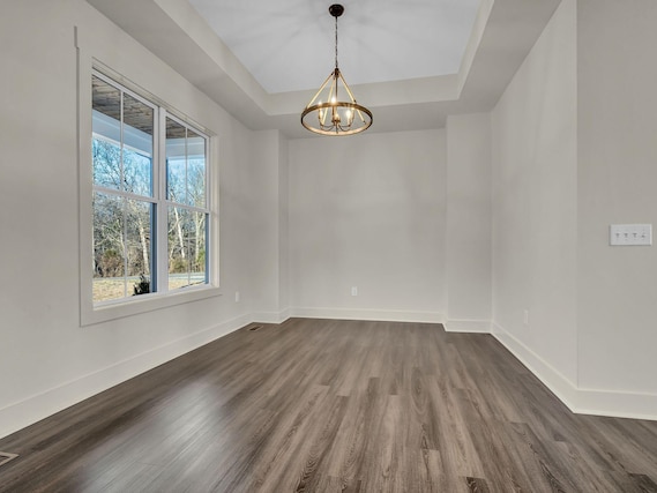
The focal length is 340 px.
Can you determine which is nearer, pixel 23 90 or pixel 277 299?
pixel 23 90

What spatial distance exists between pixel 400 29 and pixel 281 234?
116 inches

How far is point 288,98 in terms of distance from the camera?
14.3ft

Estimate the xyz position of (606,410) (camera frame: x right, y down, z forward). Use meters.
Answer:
(1.74, 1.03, 2.10)

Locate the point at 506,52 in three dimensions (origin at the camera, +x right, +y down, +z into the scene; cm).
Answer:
(157, -171, 299)

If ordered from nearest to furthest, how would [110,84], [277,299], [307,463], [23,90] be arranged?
[307,463] < [23,90] < [110,84] < [277,299]

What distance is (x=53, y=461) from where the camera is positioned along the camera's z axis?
5.62 feet

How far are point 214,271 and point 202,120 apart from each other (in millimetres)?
1730

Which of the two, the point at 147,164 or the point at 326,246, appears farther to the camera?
the point at 326,246

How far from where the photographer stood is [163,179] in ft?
10.9

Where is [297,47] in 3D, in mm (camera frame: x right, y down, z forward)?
(-310, -1994, 3457)

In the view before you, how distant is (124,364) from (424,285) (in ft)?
12.0

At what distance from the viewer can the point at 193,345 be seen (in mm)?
3630

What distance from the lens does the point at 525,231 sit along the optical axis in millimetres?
3094

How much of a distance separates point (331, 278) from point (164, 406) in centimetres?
311

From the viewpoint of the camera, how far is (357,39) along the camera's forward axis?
3.31 meters

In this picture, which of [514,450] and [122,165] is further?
[122,165]

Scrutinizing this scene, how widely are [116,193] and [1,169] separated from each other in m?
0.81

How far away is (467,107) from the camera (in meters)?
4.17

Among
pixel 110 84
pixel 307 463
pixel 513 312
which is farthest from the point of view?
pixel 513 312

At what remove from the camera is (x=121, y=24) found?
271 cm

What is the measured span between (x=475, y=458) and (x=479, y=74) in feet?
11.0

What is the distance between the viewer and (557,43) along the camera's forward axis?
7.97 ft
